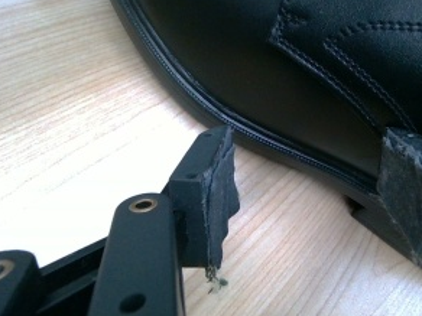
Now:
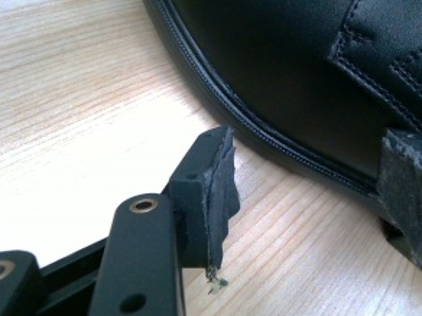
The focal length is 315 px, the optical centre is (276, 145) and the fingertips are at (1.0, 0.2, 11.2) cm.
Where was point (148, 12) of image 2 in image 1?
[114, 9]
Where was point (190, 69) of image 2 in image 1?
[154, 60]
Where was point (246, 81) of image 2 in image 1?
[204, 67]
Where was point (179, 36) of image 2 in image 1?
[143, 30]
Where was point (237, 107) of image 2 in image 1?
[199, 93]
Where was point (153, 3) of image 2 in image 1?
[118, 0]
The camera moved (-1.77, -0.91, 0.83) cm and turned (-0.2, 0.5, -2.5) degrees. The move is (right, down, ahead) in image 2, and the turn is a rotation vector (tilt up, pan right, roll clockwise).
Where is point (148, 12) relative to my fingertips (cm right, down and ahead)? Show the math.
Same point in image 1: (114, 9)
Lens distortion: small
Corrected for the turn = (114, 9) rotated by (0.2, -0.5, 2.5) degrees = (116, 0)
Disparity in x = 116 − 148 = -32 px
Pixels from centre = 116 − 276 = -160 px
Depth = (focal length × move right − pixels from centre × move ahead) ÷ disparity = (315 × (-1.77) − (-160) × 0.83) ÷ (-32) = (-557.55 − (-132.8)) ÷ (-32) = -424.75 ÷ (-32) = 13.3 cm
Right of the camera = (x − centre x) × depth ÷ focal length = (148 − 276) × 13.3 ÷ 315 = -5.4 cm
Down from the camera = (y − centre y) × depth ÷ focal length = (12 − 145) × 13.3 ÷ 315 = -5.6 cm
Offset = (right, down, depth) − fingertips = (-5.4, -5.6, 13.3) − (1.0, 0.2, 11.2) = (-6.4, -5.8, 2.1) cm
Between the fingers? no
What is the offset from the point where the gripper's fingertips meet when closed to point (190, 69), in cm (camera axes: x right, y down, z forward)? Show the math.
Same point in image 1: (154, 60)
Lens distortion: small
Corrected for the turn = (154, 60) rotated by (0.2, -0.5, 2.5) degrees = (155, 53)
Disparity in x = 155 − 190 = -35 px
Pixels from centre = 155 − 276 = -121 px
Depth = (focal length × move right − pixels from centre × move ahead) ÷ disparity = (315 × (-1.77) − (-121) × 0.83) ÷ (-35) = (-557.55 − (-100.43)) ÷ (-35) = -457.12 ÷ (-35) = 13.1 cm
Right of the camera = (x − centre x) × depth ÷ focal length = (190 − 276) × 13.1 ÷ 315 = -3.6 cm
Down from the camera = (y − centre y) × depth ÷ focal length = (69 − 145) × 13.1 ÷ 315 = -3.2 cm
Offset = (right, down, depth) − fingertips = (-3.6, -3.2, 13.1) − (1.0, 0.2, 11.2) = (-4.6, -3.4, 1.9) cm
Between the fingers? no
